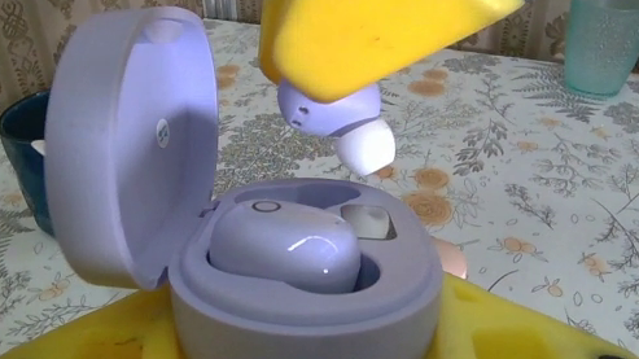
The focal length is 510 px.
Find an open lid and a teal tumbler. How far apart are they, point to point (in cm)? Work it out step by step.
Open lid: at (128, 157), depth: about 7.5 cm
Teal tumbler: at (595, 40), depth: about 50.3 cm
Gap in the image plane: about 33.2 cm
Depth gap = 50.3 - 7.5 = 42.8 cm
Total distance = sqrt(gap in the image plane^2 + depth gap^2) = sqrt(33.2^2 + 42.8^2) = 54.2 cm
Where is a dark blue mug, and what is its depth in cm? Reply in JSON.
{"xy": [18, 150], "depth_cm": 31.3}
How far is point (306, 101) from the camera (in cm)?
9.7
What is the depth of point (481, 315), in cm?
6.9
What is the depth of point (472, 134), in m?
0.47
